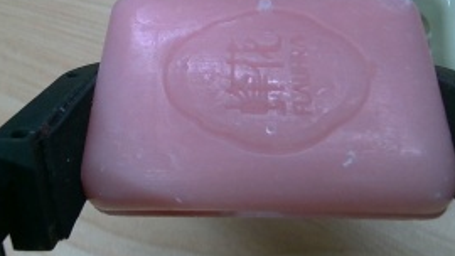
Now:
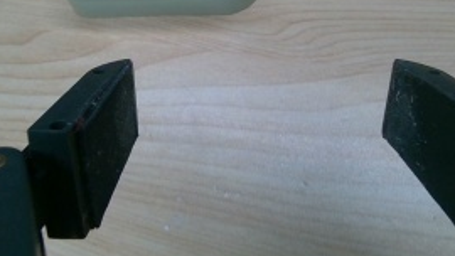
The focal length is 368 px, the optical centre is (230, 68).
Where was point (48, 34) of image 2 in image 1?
hidden
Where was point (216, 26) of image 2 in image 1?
hidden
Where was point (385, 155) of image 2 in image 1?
out of view
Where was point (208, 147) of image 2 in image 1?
out of view
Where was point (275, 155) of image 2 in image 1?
out of view
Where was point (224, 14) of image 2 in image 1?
hidden
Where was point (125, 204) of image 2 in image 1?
out of view
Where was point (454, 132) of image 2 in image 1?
on the gripper
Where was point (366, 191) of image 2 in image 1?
out of view
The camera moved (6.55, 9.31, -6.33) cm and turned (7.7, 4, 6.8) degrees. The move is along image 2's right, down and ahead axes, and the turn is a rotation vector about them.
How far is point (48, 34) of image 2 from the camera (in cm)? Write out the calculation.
Same point in image 1: hidden, so can't triangulate
Depth ≈ 22.5 cm
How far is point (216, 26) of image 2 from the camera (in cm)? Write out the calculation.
Same point in image 1: hidden, so can't triangulate
Depth ≈ 20.8 cm
